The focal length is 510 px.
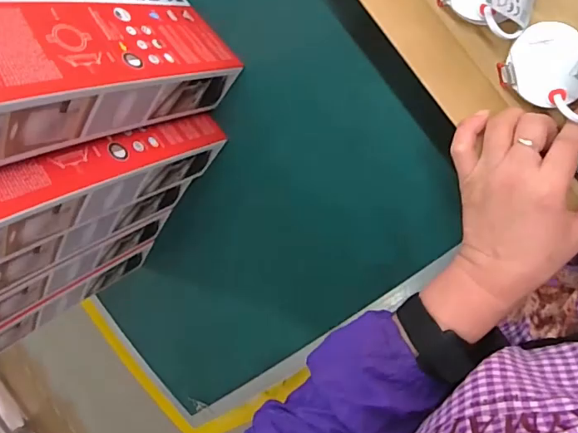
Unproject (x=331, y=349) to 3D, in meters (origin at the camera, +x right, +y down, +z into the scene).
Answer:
(0.026, 0.094, 0.357)

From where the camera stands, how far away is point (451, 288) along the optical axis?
1.068 feet

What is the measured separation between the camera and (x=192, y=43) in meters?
0.472

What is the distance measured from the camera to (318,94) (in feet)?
1.619

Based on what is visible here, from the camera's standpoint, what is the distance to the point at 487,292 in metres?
0.317

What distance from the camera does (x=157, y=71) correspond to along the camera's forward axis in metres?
0.407

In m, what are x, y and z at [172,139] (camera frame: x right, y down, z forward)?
(-0.115, -0.068, 0.483)

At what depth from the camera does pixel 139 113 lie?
16.66 inches

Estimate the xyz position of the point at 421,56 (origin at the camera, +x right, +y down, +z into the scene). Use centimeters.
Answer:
(9.1, -11.4, 34.0)

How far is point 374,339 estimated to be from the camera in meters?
0.338

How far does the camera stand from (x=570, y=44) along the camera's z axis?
0.297 metres

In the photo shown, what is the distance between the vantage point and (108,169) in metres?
0.401
